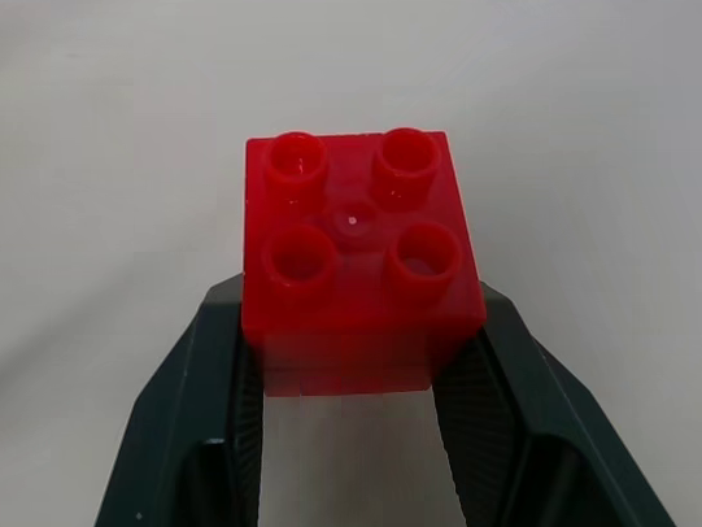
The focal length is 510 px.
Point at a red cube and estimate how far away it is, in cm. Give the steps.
Location: (361, 296)
Endpoints: (245, 266), (473, 257)
Size in pixels = √((473 - 245)² + (266 - 257)²) = 228 px
Real size ≈ 3.2 cm
Distance from the camera = focal length × real size / size in pixels = 510 × 3.2 / 228 = 7.2 cm
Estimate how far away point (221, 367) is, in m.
0.06
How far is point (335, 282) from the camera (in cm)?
6.8
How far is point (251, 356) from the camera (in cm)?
7.1
